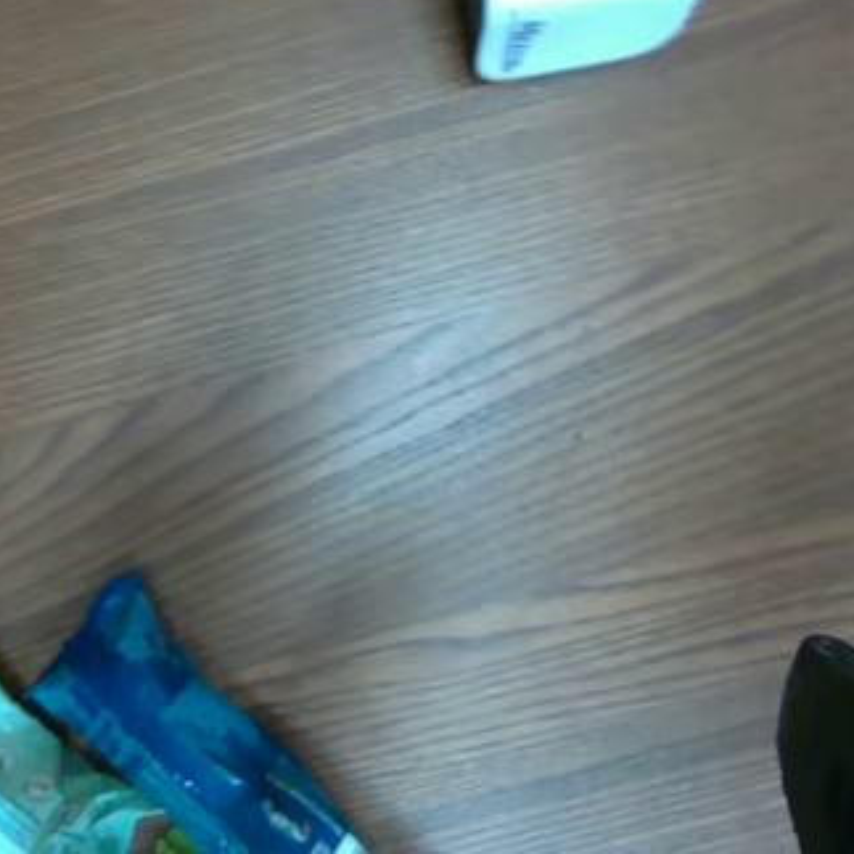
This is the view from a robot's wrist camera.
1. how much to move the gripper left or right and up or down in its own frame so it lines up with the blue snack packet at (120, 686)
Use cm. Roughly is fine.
The sideways and vertical offset from the gripper's axis to the blue snack packet at (120, 686) is 7 centimetres left and 17 centimetres down.
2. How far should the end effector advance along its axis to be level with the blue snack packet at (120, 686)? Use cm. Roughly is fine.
About 17 centimetres.
